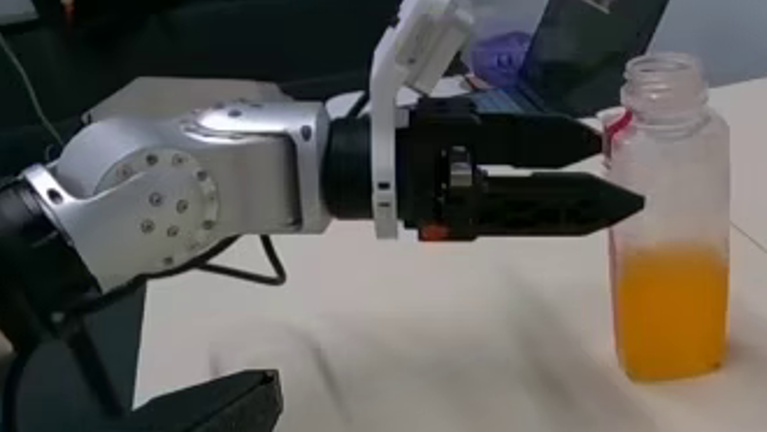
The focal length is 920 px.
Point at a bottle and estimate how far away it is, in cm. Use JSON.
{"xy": [670, 142], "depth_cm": 39.0}
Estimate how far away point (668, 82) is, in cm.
38.5
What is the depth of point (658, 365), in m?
0.448
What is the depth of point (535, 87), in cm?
108.0
